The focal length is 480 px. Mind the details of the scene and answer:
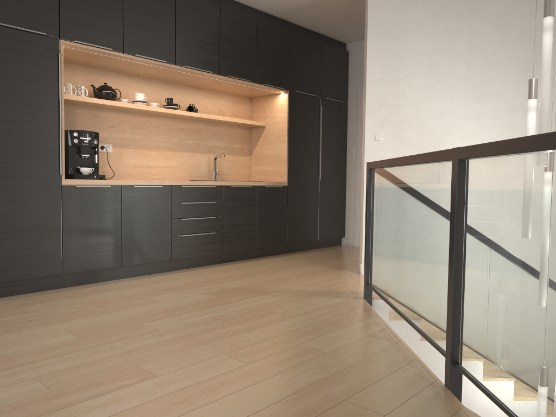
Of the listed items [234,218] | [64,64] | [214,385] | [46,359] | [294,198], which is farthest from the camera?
[294,198]

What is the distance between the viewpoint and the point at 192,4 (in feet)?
14.7

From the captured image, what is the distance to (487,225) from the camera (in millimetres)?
1732

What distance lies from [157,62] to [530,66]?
135 inches

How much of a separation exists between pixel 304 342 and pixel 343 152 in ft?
13.7

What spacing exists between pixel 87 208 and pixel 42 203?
1.13 feet

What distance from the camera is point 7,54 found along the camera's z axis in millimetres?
3349

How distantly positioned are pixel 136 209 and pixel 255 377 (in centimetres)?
245

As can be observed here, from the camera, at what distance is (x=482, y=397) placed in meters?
3.67

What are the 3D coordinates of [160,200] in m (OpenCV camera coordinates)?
(-1.06, -0.07, 4.33)

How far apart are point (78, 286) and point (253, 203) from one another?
2.03 meters

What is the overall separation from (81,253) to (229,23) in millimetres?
2663

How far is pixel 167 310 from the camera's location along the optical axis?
3.15 m

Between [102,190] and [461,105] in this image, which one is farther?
[461,105]

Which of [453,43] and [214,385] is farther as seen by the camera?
[453,43]

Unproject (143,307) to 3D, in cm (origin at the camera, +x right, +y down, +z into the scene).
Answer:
(-90, 66, 322)

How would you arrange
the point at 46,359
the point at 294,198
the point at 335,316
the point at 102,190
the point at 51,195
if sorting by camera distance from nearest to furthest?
1. the point at 46,359
2. the point at 335,316
3. the point at 51,195
4. the point at 102,190
5. the point at 294,198

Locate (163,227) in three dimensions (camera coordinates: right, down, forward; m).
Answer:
(-1.04, 0.17, 4.37)

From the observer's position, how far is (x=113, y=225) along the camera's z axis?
157 inches

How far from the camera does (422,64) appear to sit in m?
4.42

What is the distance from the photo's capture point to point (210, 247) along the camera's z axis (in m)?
4.79

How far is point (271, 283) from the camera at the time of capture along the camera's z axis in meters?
4.02

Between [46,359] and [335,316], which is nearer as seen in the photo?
[46,359]
